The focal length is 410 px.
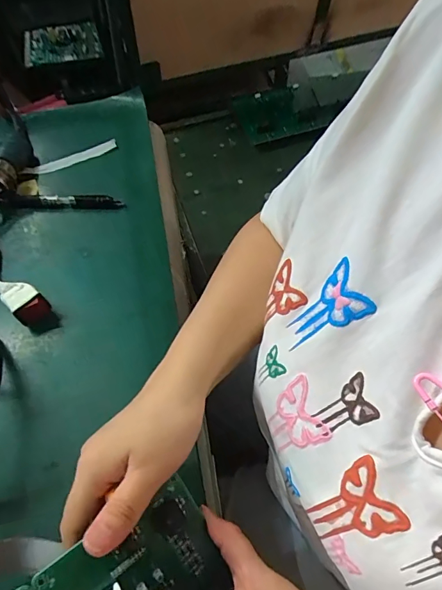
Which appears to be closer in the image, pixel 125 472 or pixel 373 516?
pixel 373 516

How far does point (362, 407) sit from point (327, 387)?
2.7cm

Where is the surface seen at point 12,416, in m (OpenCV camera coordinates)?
(-0.191, 0.112, 0.376)

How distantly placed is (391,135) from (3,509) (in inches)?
15.71

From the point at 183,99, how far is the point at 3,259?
896mm

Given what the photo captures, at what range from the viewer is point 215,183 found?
915 mm

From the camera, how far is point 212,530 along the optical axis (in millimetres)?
273

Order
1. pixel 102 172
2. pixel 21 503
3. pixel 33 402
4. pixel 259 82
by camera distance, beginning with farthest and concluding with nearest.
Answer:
1. pixel 259 82
2. pixel 102 172
3. pixel 33 402
4. pixel 21 503

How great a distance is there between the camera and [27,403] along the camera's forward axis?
38.3cm

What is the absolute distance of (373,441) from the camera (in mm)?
226

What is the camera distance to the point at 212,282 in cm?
37.6

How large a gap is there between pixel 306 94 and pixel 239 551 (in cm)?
101.4

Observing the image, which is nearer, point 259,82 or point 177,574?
point 177,574

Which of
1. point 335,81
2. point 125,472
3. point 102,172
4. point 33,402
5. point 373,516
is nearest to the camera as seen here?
point 373,516

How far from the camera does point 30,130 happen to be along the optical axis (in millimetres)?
529

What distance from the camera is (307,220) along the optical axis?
28.1cm

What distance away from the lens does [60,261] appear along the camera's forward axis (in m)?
0.460

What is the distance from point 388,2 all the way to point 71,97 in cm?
84.2

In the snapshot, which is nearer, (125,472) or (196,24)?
(125,472)

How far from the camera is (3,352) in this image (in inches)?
15.86

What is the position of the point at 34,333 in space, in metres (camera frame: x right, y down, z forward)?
(-0.186, 0.039, 0.414)

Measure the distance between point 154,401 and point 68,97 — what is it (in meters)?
1.185

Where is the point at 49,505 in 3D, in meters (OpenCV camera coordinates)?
(-0.145, 0.178, 0.341)
